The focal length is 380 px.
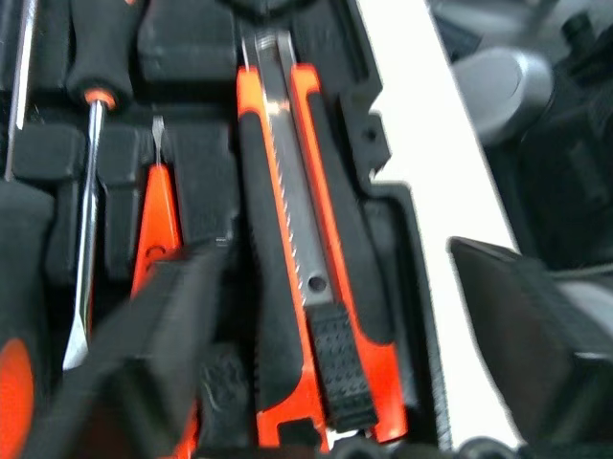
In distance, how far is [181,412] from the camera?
0.070 meters

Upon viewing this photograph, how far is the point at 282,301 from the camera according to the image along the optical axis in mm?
101

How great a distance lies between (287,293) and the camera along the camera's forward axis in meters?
0.103

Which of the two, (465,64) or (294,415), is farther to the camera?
(465,64)

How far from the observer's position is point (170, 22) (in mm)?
130

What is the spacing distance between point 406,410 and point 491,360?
0.103ft

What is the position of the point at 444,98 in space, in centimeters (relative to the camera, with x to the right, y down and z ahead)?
(6.0, -5.7, 16.2)

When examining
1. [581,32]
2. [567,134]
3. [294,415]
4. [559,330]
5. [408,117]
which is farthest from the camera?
[581,32]

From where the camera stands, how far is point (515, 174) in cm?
35.8

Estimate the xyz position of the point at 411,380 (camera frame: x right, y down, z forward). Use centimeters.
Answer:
(3.0, 4.3, 10.7)

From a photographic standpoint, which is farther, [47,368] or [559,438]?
[47,368]

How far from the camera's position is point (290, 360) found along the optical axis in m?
0.096

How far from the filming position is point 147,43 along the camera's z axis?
126 mm

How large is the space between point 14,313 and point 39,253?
18 mm

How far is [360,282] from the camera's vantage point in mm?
108

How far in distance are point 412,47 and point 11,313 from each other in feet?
0.582

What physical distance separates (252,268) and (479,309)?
61 mm

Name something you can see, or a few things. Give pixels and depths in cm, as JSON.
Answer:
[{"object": "slim red screwdriver", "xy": [158, 215], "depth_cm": 11.1}, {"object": "orange-black utility knife", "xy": [298, 240], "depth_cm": 11.3}]
